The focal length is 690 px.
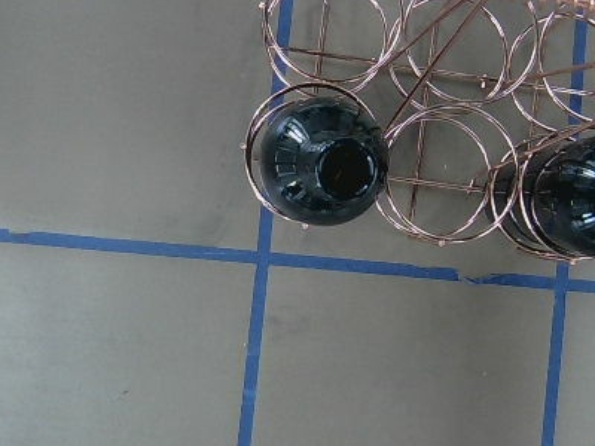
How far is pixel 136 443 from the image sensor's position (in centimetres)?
53.1

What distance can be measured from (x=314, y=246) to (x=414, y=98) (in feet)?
0.460

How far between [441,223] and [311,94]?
14.3 centimetres

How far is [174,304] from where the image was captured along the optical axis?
53.2 cm

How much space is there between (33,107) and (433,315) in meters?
0.345

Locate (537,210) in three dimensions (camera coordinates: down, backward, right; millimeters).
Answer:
(-8, -419, 147)

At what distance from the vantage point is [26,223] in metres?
0.528

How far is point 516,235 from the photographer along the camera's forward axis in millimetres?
480

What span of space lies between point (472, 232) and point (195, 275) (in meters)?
0.218

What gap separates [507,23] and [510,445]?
1.101 feet

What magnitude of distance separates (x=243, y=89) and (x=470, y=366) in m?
0.280

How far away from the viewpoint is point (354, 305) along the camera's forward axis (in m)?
0.539

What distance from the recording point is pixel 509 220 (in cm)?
47.3

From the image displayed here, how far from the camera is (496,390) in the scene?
543 mm

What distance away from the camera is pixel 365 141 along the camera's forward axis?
11.11 inches

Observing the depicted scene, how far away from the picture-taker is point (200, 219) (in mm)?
534

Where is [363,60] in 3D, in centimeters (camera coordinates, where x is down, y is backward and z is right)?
(-12.7, -53.7, 5.2)

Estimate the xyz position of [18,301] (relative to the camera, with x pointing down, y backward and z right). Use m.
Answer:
(0.058, -0.527, -0.208)
